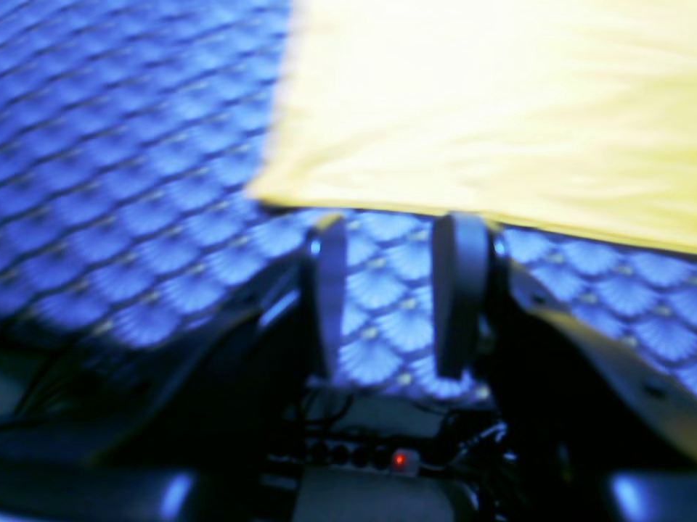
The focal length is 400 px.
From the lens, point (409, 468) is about 17.7 cm away.
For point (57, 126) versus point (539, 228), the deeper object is point (57, 126).
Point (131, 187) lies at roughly 24.7 cm from the camera.
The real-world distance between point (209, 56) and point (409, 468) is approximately 27.8 cm.
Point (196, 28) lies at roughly 28.4 cm from the camera.
